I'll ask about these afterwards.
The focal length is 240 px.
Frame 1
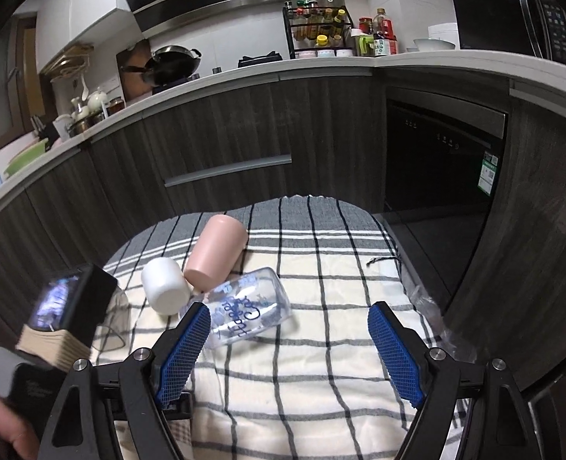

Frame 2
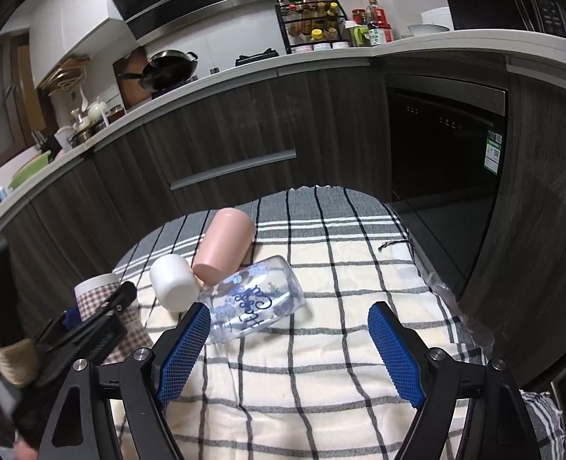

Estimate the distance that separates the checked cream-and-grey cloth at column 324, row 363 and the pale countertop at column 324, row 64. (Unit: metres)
0.928 metres
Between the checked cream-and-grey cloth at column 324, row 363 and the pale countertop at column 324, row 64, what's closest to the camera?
the checked cream-and-grey cloth
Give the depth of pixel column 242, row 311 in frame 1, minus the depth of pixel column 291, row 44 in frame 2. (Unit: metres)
-0.825 metres
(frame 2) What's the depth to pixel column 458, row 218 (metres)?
0.518 metres
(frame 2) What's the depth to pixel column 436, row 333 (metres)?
0.201 metres
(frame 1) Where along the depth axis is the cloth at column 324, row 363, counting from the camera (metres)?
0.227 metres
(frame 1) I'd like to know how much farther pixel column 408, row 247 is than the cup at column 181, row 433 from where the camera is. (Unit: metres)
0.671 metres
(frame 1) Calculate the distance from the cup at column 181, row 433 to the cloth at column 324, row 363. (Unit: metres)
0.180 metres
